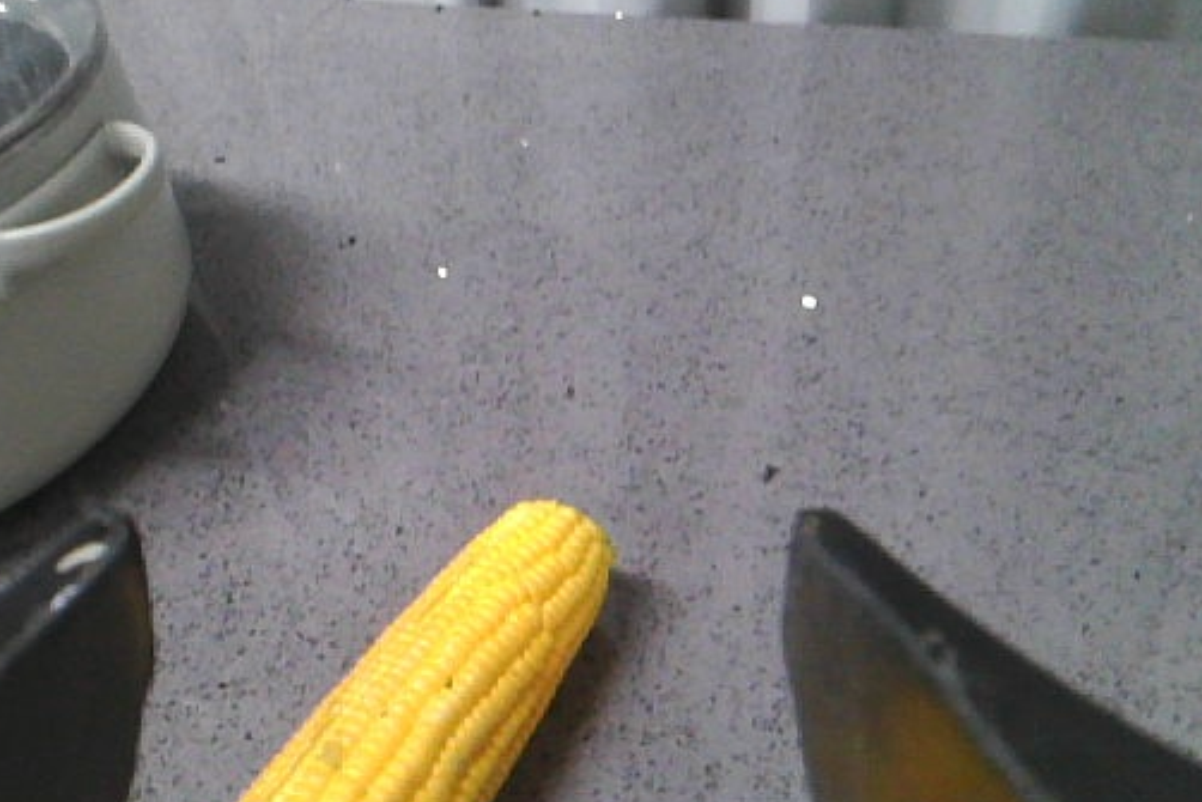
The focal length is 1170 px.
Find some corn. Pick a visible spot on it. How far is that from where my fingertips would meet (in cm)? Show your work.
Where the fingertips would meet: at (476, 590), depth ~ 11.7 cm
Corn: at (393, 769), depth ~ 27.8 cm
Ahead = object depth - fingertip depth = 27.8 - 11.7 = 16.1 cm
Right of the fingertips ~ -1.9 cm
Down from the fingertips ~ 8.6 cm
Distance = sqrt(ahead**2 + right**2 + down**2) = sqrt(16.1**2 + (-1.9)**2 + 8.6**2) = 18.4 cm
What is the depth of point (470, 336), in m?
0.471
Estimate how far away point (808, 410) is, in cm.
41.7
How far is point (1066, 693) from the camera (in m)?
0.082
